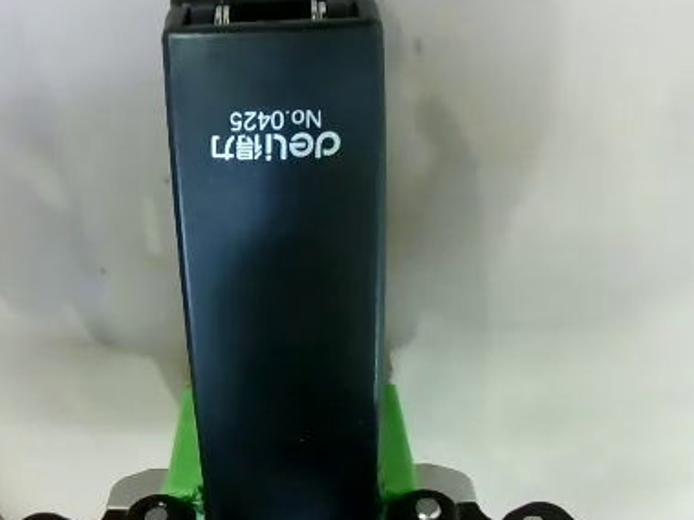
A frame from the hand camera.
Kindly provide the distance between the point at (553, 180) and the black stapler @ (279, 328).
Answer:
67 millimetres
Kindly provide the distance between the point at (352, 209) and the point at (259, 473).
Answer:
47 millimetres
Kindly provide the distance between the point at (136, 66) and the point at (354, 22).
Answer:
47 millimetres
Kindly provide the distance between the point at (447, 493) and the point at (81, 304).
Answer:
86 millimetres
Does the point at (447, 493) appear deeper in the image than the point at (354, 22)? (yes/no)
Answer:
Yes
